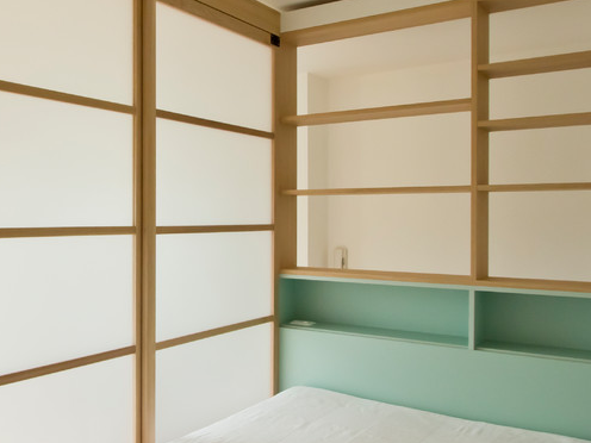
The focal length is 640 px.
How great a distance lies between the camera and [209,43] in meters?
2.80

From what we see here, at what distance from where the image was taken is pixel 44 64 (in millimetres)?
2012

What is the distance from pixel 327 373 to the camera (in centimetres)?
319

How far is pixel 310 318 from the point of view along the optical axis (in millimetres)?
3508

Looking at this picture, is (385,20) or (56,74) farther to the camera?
(385,20)

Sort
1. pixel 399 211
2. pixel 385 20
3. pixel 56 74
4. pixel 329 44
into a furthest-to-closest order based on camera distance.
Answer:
1. pixel 399 211
2. pixel 329 44
3. pixel 385 20
4. pixel 56 74

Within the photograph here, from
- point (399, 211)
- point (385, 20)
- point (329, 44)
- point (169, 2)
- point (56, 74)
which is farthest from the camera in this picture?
point (399, 211)

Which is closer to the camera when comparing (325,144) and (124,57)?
(124,57)

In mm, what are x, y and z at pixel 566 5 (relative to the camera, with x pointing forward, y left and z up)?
(3110, -1268, 1029)

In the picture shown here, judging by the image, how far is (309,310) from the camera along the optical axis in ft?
11.5

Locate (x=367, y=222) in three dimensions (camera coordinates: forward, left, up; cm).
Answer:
(479, -51, 0)

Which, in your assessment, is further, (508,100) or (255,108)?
(508,100)

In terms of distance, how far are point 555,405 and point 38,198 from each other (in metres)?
2.13

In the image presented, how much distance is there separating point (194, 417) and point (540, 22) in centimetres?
264

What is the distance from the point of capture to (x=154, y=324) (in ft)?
8.18

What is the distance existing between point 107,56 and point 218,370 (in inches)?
57.9

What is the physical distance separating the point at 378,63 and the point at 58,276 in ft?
9.63

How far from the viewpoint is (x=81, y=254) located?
7.15 ft

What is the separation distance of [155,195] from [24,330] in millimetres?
748

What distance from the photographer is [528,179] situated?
4.28m

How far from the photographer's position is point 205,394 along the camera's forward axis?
2.82m

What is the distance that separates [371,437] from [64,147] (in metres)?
1.55

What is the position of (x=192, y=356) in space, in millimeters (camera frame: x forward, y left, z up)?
(2729, 447, -573)
